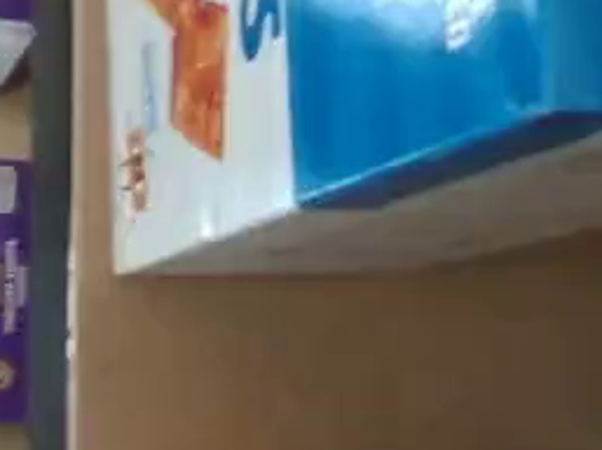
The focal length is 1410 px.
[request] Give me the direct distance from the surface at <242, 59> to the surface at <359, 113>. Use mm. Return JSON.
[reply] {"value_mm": 53}
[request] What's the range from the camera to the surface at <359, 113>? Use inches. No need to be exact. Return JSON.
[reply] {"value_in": 7}
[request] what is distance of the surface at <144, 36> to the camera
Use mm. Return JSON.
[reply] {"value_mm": 294}
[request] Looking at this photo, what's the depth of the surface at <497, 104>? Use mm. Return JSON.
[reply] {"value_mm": 142}
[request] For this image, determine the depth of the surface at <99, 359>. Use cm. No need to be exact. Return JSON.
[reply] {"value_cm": 33}
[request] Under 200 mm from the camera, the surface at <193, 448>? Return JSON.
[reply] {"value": false}
